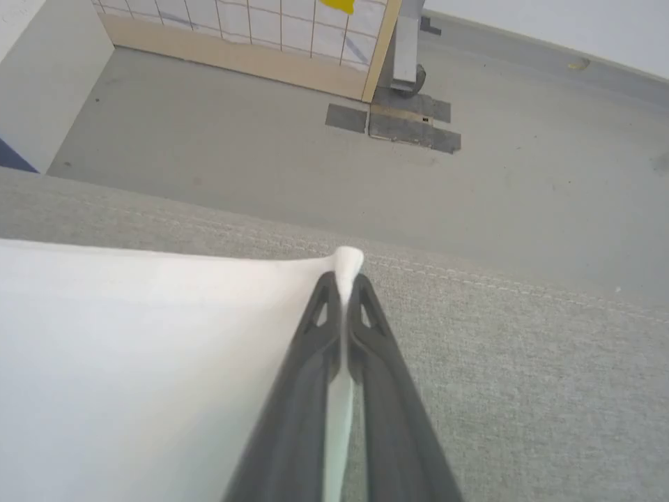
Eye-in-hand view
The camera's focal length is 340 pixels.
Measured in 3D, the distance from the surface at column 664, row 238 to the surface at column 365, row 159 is 22.8in.
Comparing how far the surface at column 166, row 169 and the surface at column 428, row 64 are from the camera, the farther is the surface at column 428, row 64.
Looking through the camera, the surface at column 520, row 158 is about 25.2in away.
